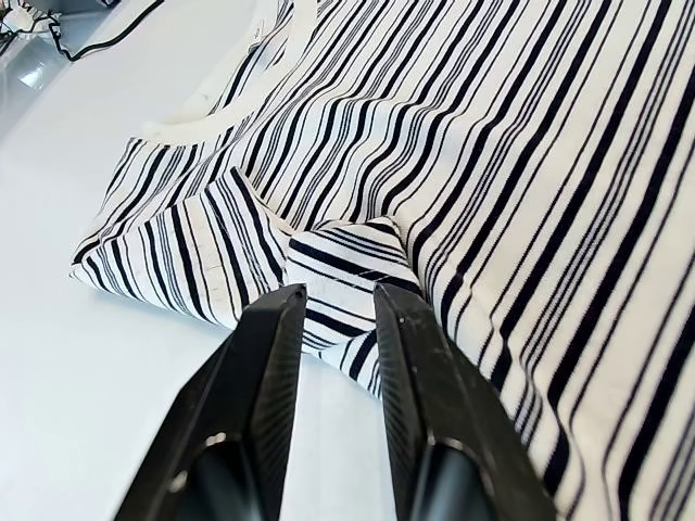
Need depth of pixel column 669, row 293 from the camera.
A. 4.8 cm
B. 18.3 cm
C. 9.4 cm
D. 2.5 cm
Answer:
C. 9.4 cm
